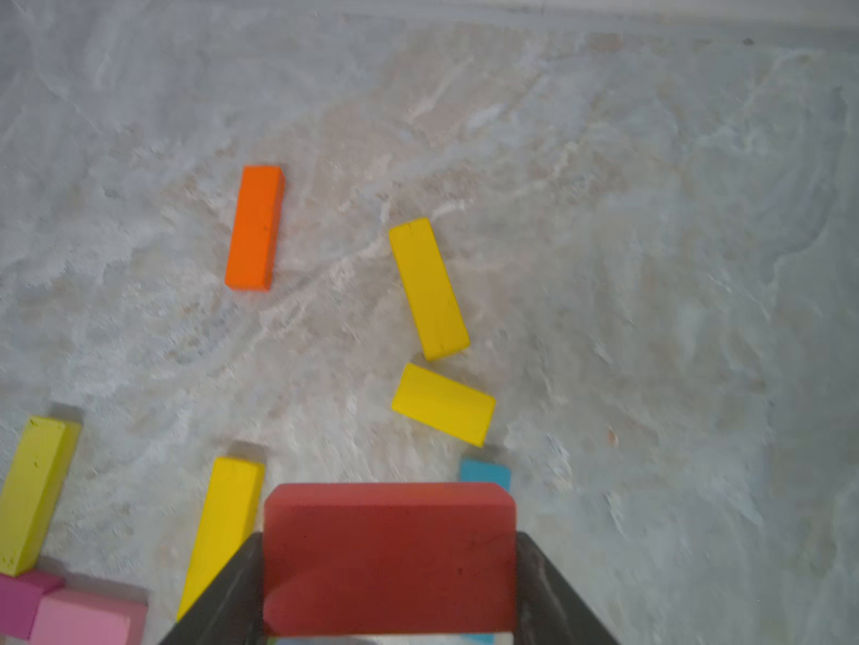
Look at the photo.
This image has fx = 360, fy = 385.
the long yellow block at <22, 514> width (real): 3.4 cm
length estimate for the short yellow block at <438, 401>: 6.2 cm
